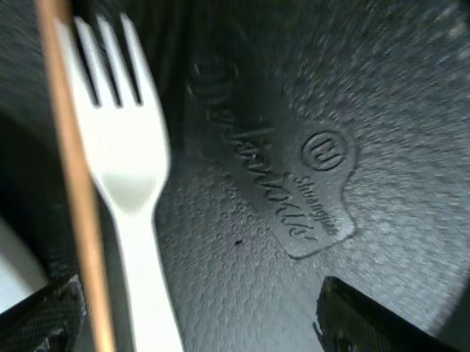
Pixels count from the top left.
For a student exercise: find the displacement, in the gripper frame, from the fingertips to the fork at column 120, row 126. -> 0.9 inches left, 1.8 inches up and 0.8 inches forward to get there.
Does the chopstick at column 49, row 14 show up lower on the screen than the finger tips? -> No.
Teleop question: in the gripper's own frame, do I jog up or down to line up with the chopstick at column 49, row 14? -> To aim directly at the chopstick at column 49, row 14, the end effector must shift, in its own frame, up.
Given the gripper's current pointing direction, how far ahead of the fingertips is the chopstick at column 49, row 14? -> Still 1.0 inches.
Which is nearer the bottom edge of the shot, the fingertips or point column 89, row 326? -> Point column 89, row 326 is closer to the bottom edge than the fingertips.
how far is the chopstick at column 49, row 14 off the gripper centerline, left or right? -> It's 1.6 inches left.
